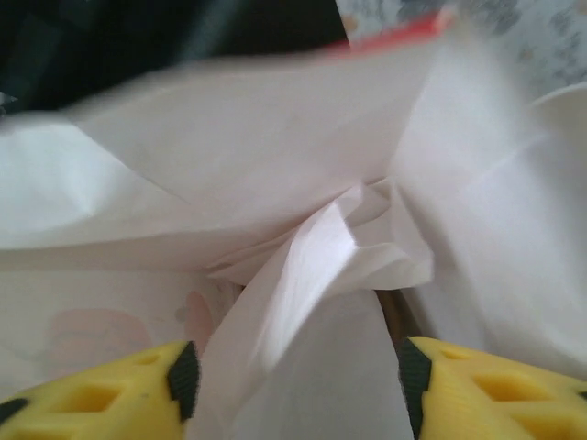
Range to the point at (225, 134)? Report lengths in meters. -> Around 0.076 m.
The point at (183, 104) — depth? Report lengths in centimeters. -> It's roughly 6.8 cm from the lens.
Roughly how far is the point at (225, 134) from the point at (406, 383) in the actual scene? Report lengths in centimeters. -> 7.6 cm
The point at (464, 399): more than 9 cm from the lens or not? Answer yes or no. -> No
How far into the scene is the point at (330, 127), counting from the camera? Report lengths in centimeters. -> The camera is 8.9 cm from the point at (330, 127).
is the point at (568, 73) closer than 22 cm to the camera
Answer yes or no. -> No
